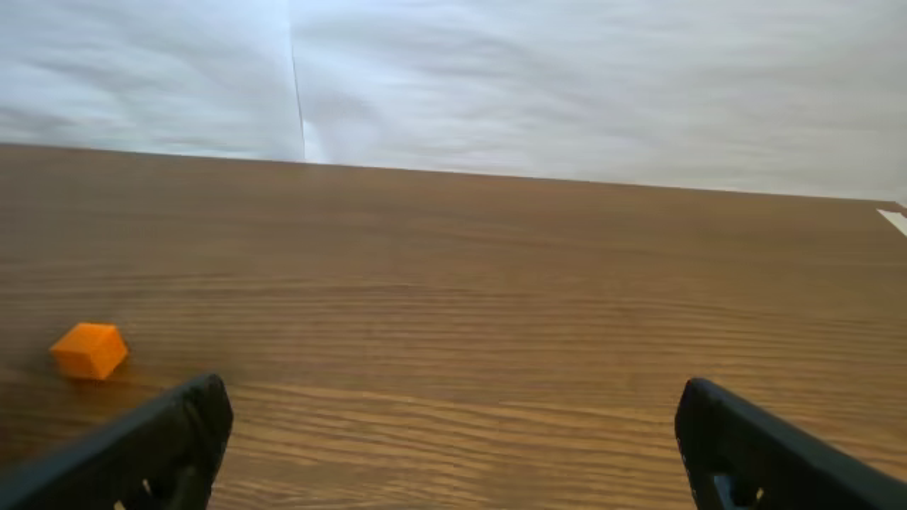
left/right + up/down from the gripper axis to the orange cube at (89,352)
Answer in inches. left: 9.6 inches / down: 4.9 inches
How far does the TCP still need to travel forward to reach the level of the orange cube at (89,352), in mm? about 162 millimeters
